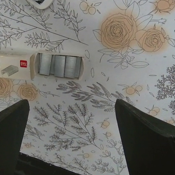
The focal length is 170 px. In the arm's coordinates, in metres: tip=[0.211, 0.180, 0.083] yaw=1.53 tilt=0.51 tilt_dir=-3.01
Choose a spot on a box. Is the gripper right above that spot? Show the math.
Box: at (10, 65)
Spot straight below the gripper: (77, 78)
Offset right in the image ≈ -0.080 m
Offset up in the image ≈ 0.019 m
Image right, in the arm's axes = (cos(yaw), sin(yaw)) = (cos(1.53), sin(1.53)) = (0.041, 0.999)
Image up, in the arm's axes = (-sin(yaw), cos(yaw)) = (-0.999, 0.041)
Move = offset right × image right + offset up × image up = -0.080 × (0.041, 0.999) + 0.019 × (-0.999, 0.041) = (-0.022, -0.079) m
Target = tip + move = (0.211, 0.180) + (-0.022, -0.079) = (0.189, 0.101) m
Length of the move = √((-0.022)² + (-0.079)²) = 0.082 m
Lined up (within 0.02 m)? 0.082 ≥ 0.02, so no
